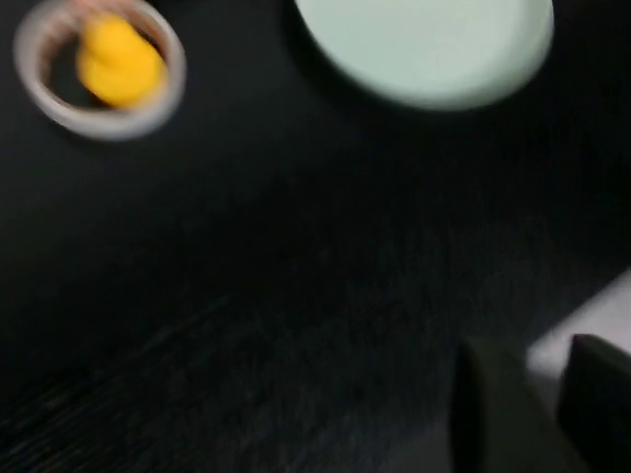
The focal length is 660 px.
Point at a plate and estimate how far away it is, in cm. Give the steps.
Position in the image: (423, 19)
Edge pixels: (307, 29), (553, 29)
Apparent size = 553 - 307 = 246 px
Actual size ≈ 18.6 cm
Depth = focal length × actual size / apparent size = 660 × 18.6 / 246 = 49.9 cm
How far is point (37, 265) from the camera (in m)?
0.383
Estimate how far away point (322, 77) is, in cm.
45.2
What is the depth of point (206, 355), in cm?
38.1
